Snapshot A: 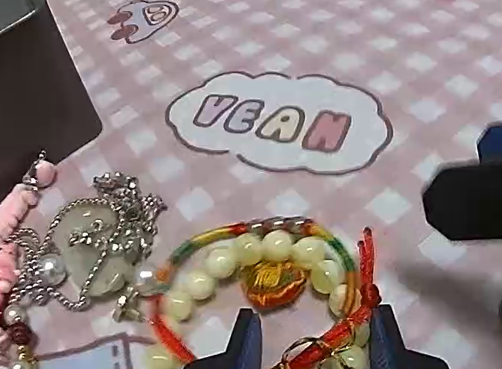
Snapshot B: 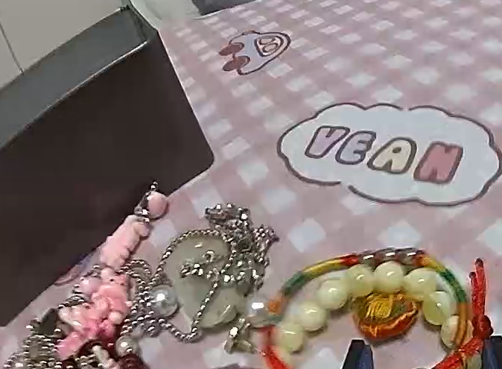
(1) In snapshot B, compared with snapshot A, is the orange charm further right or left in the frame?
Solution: right
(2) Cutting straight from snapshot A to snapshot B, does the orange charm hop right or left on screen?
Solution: right
